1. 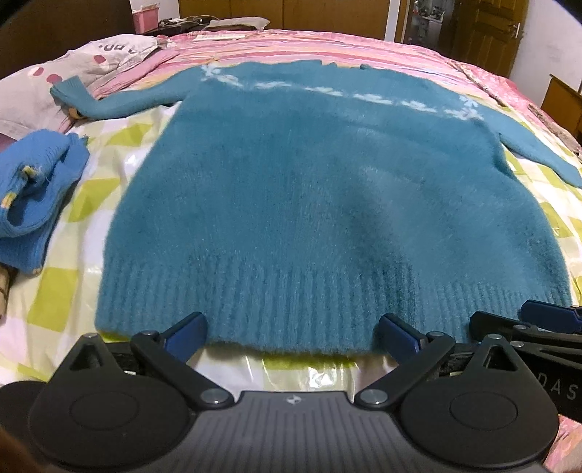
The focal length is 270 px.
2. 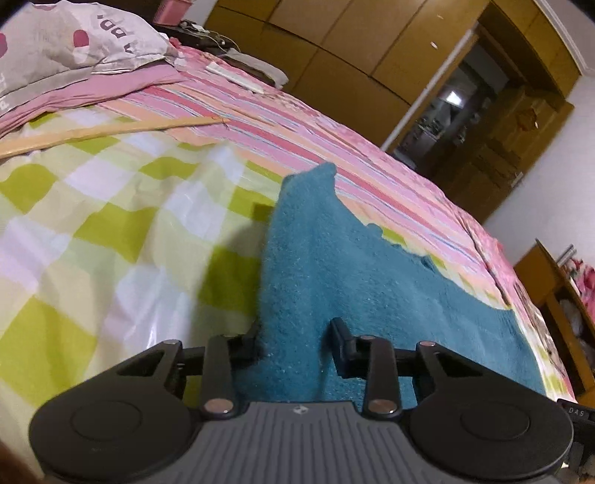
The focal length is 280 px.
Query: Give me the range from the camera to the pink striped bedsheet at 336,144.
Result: 0.693 metres, roughly.
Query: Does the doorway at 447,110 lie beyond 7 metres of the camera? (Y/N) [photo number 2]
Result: N
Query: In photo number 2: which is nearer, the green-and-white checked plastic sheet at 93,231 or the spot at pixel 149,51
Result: Closer: the green-and-white checked plastic sheet at 93,231
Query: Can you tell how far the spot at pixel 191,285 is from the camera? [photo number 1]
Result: About 0.170 metres.
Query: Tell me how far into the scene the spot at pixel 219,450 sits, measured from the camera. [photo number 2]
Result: Close to 0.043 metres.
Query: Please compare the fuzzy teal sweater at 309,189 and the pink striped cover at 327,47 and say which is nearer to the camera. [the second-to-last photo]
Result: The fuzzy teal sweater, I think.
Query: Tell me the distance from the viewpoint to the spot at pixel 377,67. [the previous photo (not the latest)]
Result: 0.522 metres, roughly.
